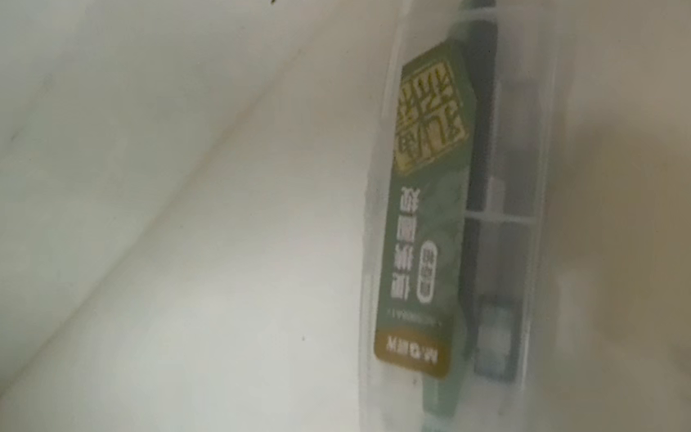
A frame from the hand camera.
From this vantage point, how far off is point 347,165? Use cm. Tell me briefly. Depth: 17.2cm.
Need the closer of point 225,130 and point 40,359 to the camera. Answer in a sentence. Point 225,130 is nearer the lens.
Which of these is closer to the viewer: point 548,350 or point 207,298? Answer in a sentence. Point 548,350 sits closer.
